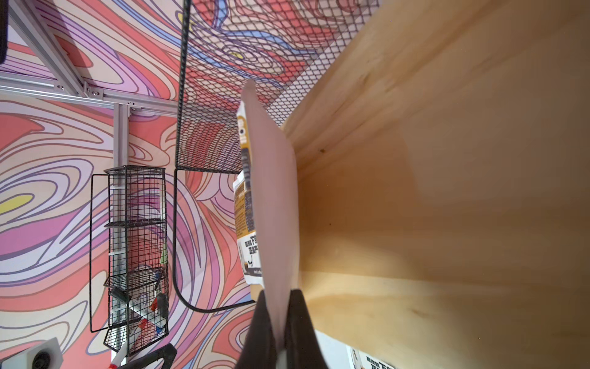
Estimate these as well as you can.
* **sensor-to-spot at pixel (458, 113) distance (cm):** 7.4
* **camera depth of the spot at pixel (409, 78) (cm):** 8.8
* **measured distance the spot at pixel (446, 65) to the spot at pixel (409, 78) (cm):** 1.3
